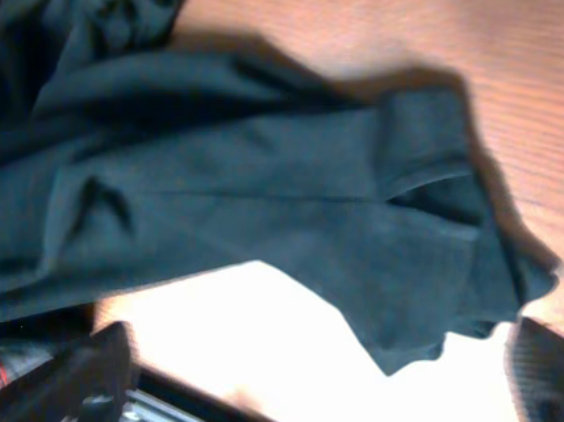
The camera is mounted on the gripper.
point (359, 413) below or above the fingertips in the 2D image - below
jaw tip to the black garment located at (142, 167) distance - 0.19m
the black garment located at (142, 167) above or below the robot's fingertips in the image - above
